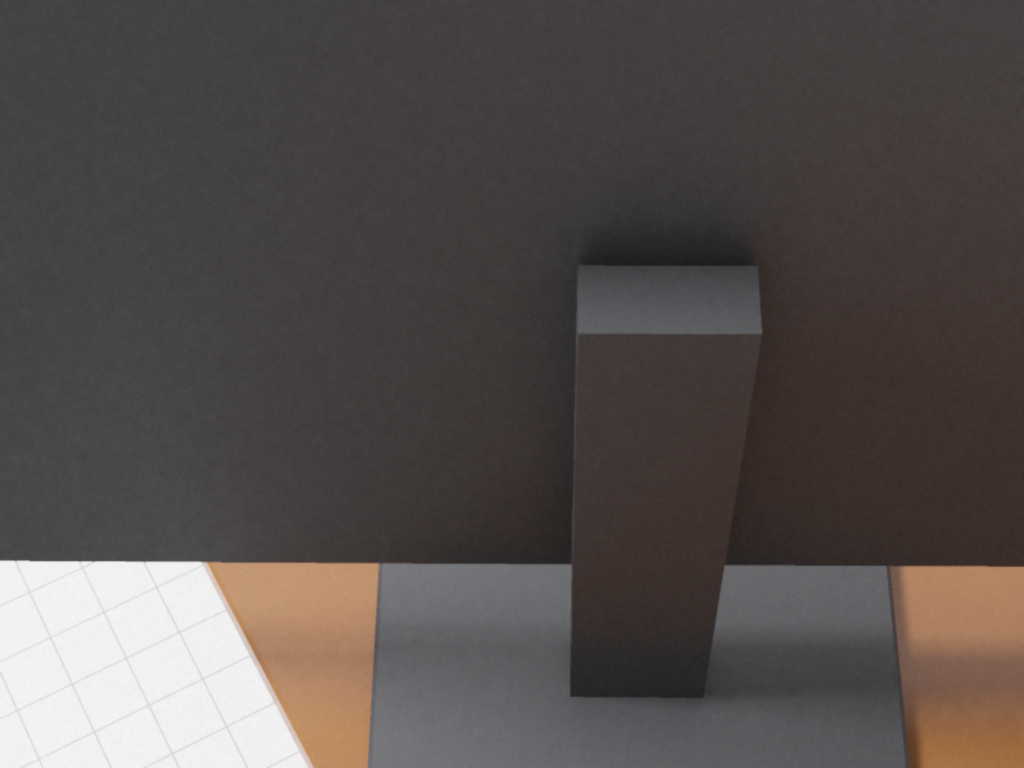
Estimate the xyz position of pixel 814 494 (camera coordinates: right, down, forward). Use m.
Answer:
(0.111, 0.041, 0.735)

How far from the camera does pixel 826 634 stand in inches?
33.13

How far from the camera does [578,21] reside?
0.524m

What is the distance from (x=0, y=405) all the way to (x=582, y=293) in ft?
0.712

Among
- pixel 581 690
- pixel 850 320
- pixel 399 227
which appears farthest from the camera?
pixel 581 690

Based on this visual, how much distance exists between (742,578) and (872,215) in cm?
29.5

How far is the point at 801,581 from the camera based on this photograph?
2.805 ft

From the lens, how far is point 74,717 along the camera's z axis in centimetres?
163.7

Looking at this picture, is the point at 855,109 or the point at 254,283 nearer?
the point at 855,109

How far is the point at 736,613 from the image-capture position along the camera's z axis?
33.36 inches

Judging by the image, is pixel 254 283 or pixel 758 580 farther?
pixel 758 580

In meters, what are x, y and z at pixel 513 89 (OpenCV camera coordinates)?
(0.000, -0.080, 0.547)

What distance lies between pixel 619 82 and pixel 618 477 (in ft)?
0.564

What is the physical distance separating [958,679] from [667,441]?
25.5cm

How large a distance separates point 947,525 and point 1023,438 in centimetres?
6.6

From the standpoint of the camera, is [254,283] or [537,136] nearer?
[537,136]

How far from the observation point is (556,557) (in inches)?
30.71

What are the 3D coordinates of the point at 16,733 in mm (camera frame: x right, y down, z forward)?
(-403, 284, 1630)

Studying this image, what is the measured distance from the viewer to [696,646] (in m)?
0.785

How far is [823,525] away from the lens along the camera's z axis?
2.477 feet

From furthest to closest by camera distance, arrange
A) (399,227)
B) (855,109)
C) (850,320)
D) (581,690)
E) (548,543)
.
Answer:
1. (581,690)
2. (548,543)
3. (850,320)
4. (399,227)
5. (855,109)

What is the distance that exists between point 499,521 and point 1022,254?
0.236 meters

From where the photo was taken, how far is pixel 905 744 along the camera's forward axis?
2.676ft
